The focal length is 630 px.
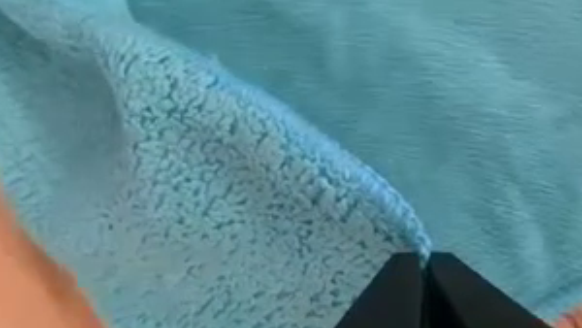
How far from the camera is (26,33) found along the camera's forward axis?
190 millimetres

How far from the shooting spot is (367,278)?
0.143 meters

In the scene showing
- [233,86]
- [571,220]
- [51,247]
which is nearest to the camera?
[571,220]

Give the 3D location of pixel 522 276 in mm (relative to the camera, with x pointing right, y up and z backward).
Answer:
(53, -26, -139)

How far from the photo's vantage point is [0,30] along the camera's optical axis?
0.195 metres

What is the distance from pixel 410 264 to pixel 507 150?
0.177 feet

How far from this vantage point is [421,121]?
0.147 m

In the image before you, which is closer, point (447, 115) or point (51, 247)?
point (447, 115)

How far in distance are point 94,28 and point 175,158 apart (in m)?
0.041

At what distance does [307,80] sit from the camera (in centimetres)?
15.9

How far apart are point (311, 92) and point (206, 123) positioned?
0.027 meters

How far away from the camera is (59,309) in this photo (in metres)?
0.210

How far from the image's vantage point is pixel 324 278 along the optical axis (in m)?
0.148

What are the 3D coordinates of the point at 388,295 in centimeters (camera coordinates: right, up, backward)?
(1.4, -1.8, -8.5)

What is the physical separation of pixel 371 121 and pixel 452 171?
23mm

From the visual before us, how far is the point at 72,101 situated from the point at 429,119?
0.101m

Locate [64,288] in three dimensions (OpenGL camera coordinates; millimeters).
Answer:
(-71, -39, -208)

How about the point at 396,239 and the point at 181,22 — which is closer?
the point at 396,239

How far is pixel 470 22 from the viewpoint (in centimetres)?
14.4

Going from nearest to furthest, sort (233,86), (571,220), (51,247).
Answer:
(571,220), (233,86), (51,247)

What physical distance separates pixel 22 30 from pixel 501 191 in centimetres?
14.1

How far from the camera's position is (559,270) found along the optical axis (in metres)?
0.137
